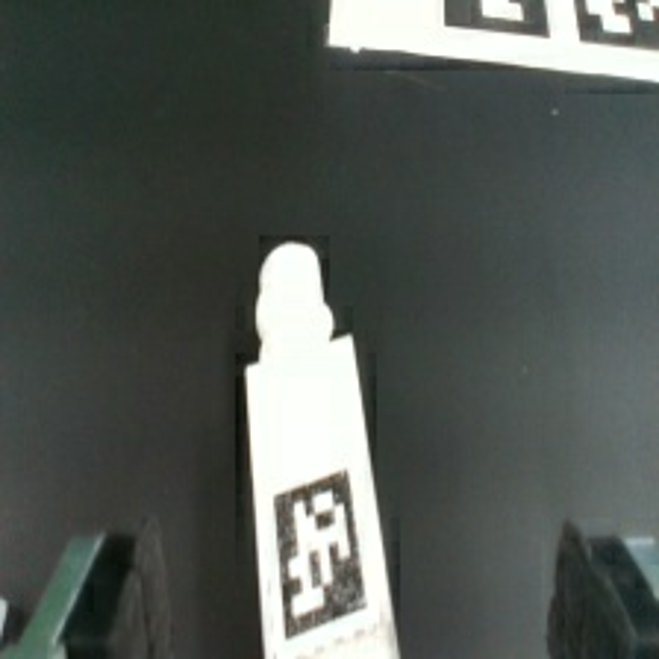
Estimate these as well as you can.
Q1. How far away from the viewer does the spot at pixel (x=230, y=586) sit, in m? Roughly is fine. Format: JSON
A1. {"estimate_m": 0.14}

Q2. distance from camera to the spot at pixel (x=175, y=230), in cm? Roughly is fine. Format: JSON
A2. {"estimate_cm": 18}

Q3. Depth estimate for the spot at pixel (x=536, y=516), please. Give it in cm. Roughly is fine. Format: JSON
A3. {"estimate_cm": 15}

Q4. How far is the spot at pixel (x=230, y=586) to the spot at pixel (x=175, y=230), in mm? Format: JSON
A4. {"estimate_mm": 82}

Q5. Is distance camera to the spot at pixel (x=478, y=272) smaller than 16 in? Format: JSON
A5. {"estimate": true}

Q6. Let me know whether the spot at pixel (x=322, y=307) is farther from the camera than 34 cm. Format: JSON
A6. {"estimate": false}

